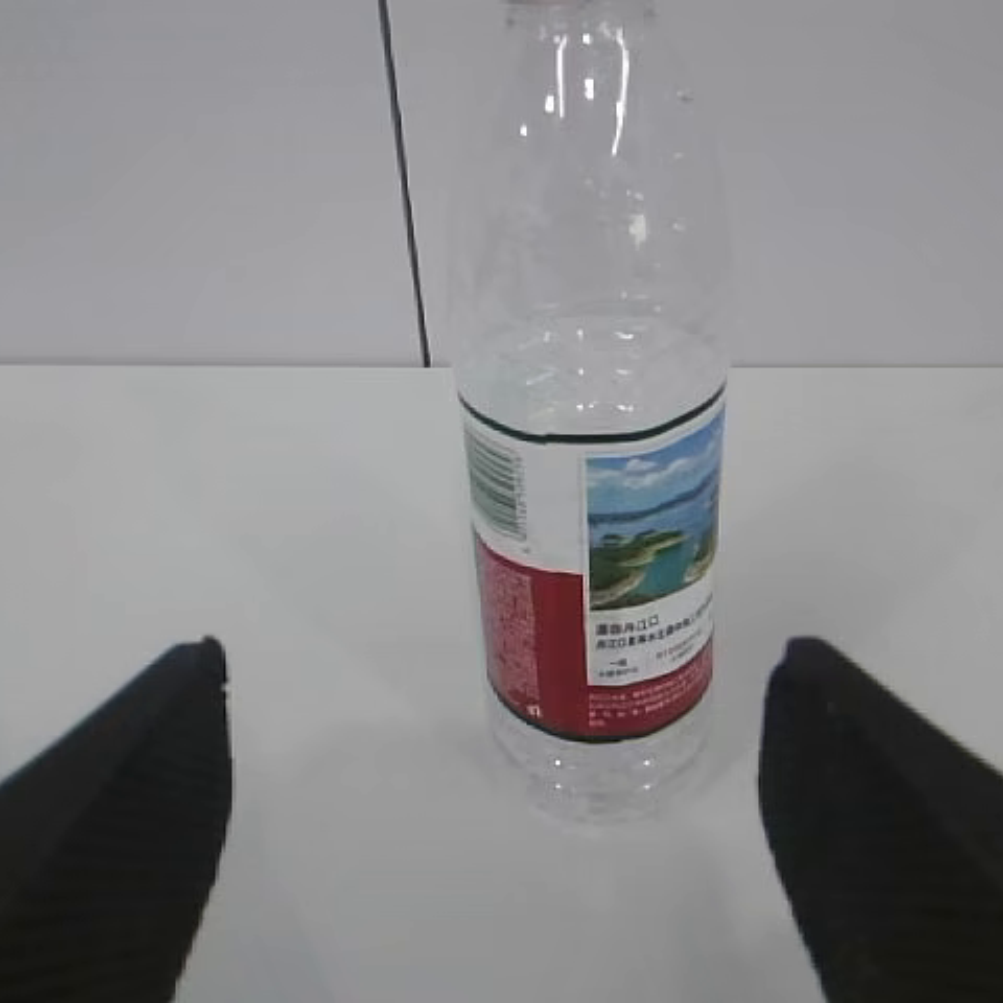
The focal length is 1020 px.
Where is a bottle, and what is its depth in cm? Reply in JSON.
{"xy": [588, 220], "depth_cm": 20.1}
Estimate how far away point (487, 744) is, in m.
0.31
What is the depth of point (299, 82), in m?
0.45
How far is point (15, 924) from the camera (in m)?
0.07
